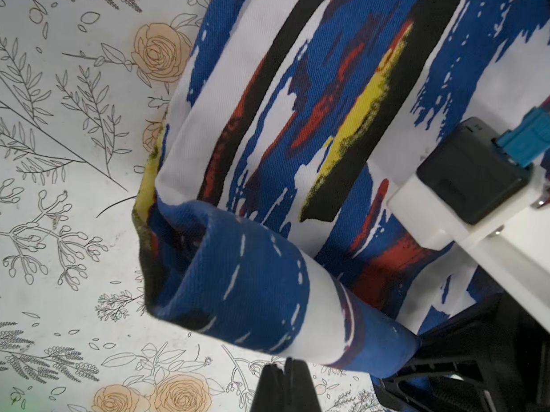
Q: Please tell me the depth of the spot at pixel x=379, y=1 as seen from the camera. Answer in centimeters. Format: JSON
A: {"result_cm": 15.0}
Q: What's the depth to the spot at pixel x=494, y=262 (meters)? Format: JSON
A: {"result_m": 0.114}
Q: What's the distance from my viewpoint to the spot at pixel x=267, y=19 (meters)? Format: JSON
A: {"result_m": 0.144}
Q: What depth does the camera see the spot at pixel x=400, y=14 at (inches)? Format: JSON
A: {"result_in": 6.0}
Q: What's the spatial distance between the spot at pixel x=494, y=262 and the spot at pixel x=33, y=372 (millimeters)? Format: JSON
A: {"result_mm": 253}
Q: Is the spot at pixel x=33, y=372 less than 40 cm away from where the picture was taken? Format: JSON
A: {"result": true}
